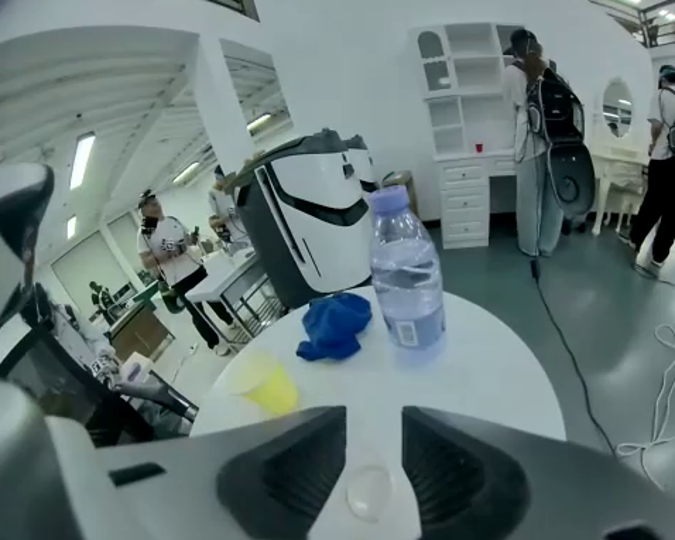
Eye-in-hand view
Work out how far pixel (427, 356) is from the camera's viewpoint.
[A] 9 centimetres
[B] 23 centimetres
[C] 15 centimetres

[B]

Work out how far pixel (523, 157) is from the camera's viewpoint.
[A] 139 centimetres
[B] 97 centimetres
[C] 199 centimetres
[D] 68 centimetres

[B]

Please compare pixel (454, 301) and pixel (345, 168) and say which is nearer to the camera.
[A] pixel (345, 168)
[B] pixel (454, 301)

[B]

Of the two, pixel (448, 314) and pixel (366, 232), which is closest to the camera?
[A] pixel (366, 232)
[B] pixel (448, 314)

[B]

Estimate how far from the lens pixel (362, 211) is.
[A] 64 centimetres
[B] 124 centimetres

[B]

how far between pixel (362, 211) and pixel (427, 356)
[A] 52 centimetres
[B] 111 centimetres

[B]

